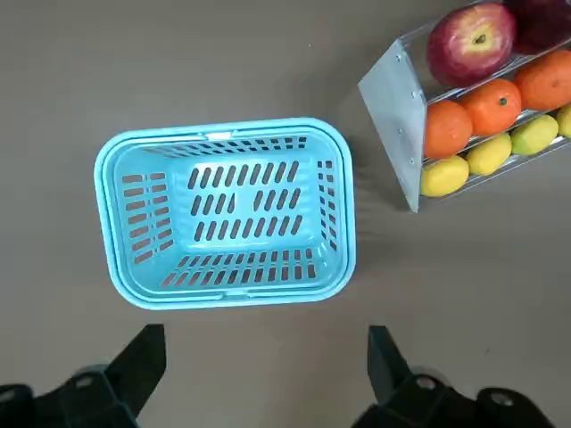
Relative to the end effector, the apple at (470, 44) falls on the right.
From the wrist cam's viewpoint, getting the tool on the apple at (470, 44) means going up.
